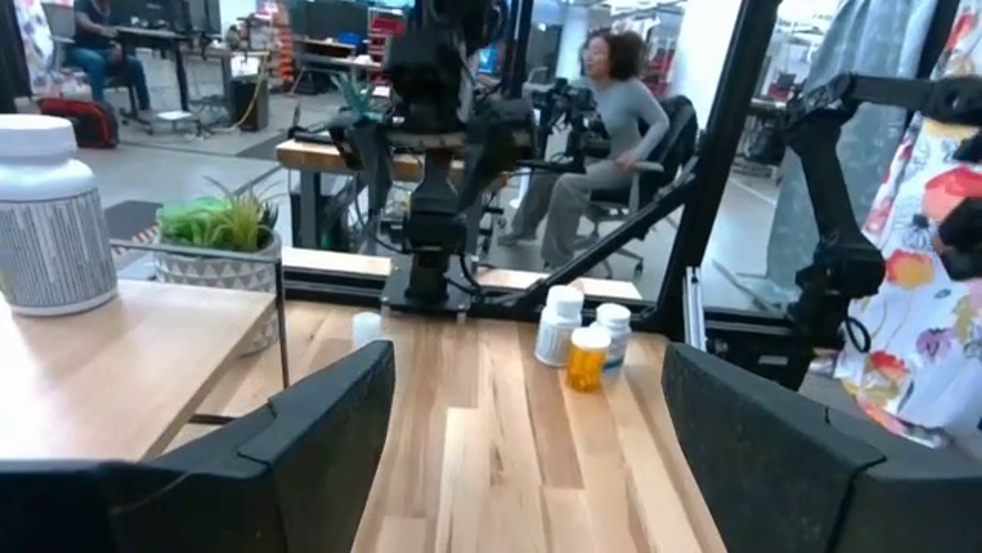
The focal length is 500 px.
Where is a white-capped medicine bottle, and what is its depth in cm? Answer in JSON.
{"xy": [560, 320], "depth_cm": 61.9}
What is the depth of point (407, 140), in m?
0.442
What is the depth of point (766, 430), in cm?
7.4
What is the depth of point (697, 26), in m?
4.126
